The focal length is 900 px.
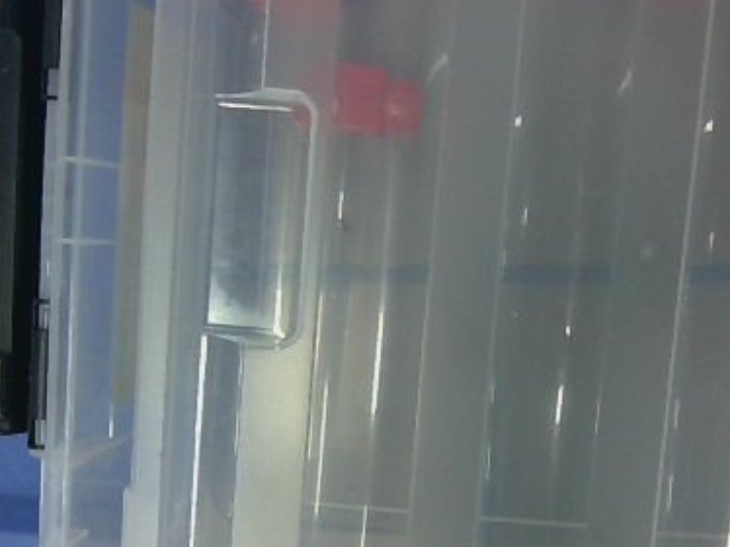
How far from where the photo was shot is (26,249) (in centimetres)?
31.1

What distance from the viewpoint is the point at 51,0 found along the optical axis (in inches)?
10.97

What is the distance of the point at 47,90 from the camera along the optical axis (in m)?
0.282

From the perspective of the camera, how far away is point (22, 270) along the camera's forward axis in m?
0.311
